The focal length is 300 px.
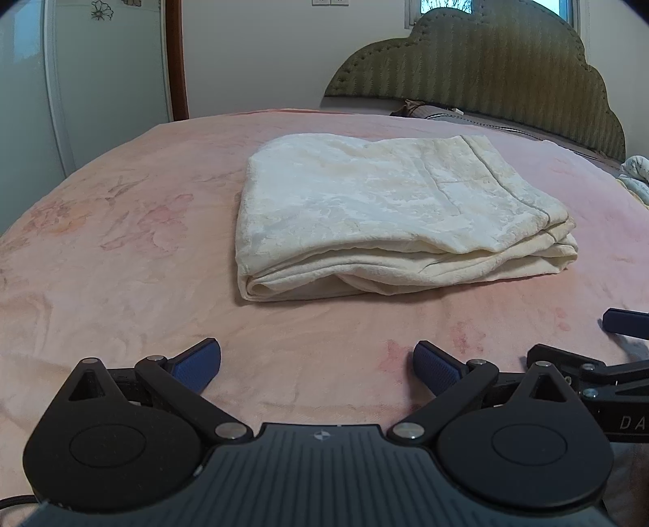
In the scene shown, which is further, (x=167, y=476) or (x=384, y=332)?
(x=384, y=332)

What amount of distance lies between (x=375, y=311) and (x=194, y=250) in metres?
0.138

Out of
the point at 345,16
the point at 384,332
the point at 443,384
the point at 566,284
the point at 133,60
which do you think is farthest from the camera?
the point at 345,16

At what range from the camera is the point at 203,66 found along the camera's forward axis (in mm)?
1156

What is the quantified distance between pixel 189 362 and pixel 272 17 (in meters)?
1.539

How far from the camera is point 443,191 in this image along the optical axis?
0.822 feet

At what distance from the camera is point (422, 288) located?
0.585ft

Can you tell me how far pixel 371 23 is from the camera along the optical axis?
1.032 metres

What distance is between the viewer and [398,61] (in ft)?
3.659

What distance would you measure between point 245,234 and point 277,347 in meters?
0.067

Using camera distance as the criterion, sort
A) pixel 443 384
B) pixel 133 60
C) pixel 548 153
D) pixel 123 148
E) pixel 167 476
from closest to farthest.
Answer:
pixel 167 476
pixel 443 384
pixel 123 148
pixel 548 153
pixel 133 60

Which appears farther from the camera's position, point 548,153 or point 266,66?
point 266,66

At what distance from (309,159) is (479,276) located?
17.0 cm

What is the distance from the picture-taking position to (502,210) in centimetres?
21.7

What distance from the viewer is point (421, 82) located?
1.167 meters

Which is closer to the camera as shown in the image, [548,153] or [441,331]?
[441,331]

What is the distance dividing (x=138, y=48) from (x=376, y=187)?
1.340 m

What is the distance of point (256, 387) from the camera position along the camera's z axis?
132 mm

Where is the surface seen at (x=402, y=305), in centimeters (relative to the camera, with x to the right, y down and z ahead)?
(4.6, 1.9, 17.6)

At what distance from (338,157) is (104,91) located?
1066 millimetres

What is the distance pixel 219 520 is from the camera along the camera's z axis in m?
0.035

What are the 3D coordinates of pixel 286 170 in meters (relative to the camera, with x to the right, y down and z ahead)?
(-0.031, -0.081, 0.227)

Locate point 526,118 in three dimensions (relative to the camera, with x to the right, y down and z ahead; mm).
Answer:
(1058, -815, 1187)
